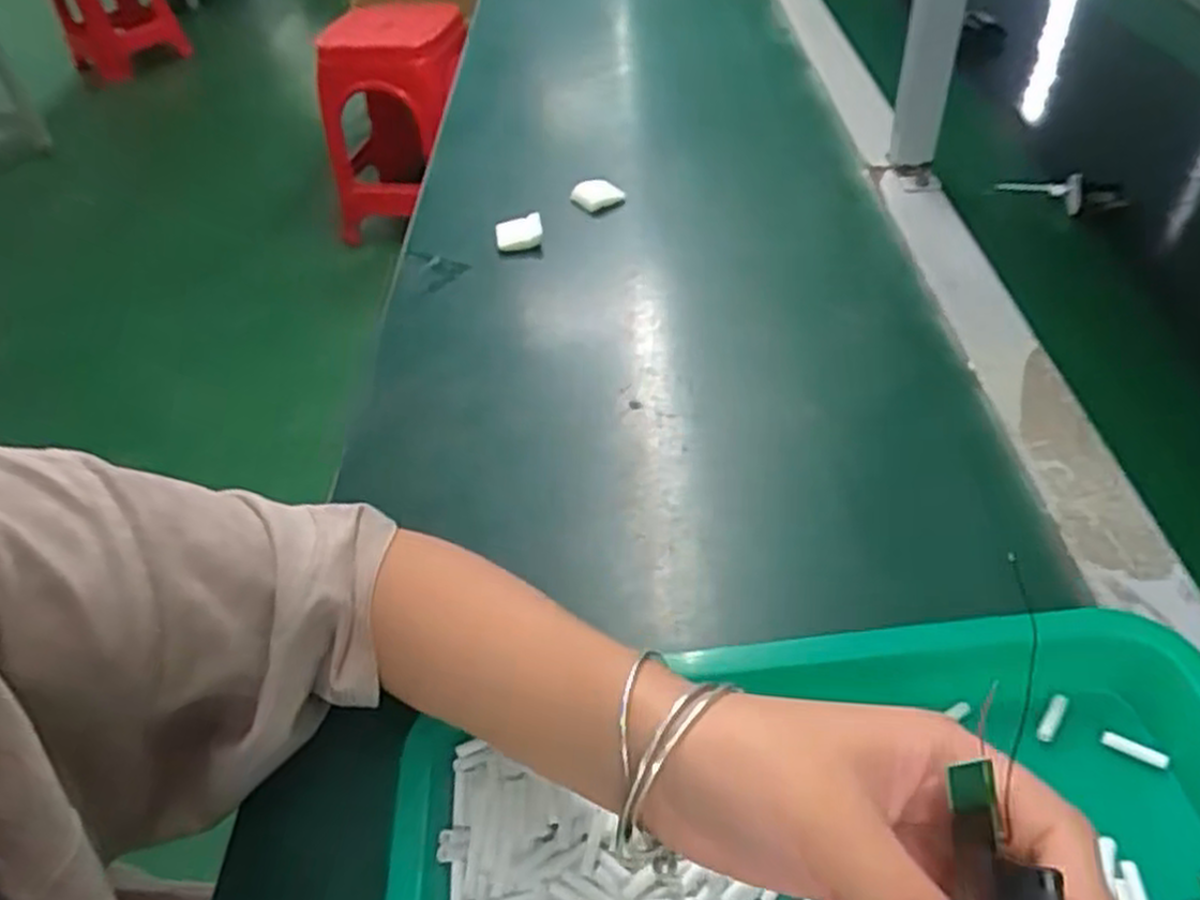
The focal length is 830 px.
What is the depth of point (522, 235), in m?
0.65
